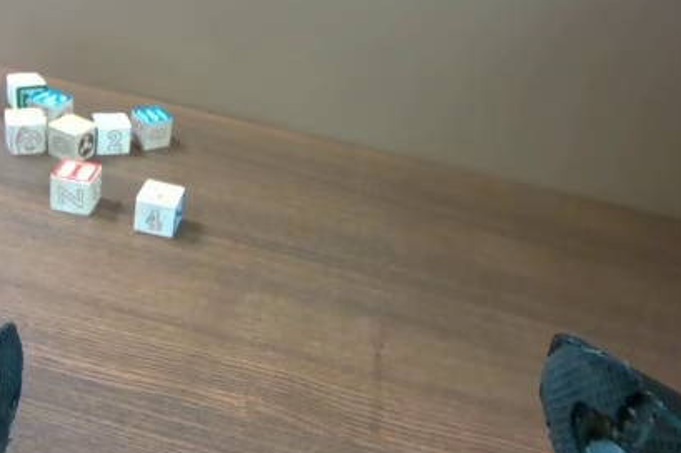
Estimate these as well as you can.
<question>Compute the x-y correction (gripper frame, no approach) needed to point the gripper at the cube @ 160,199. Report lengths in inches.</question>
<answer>It's 3.6 inches left and 4.7 inches down in the gripper's frame.</answer>
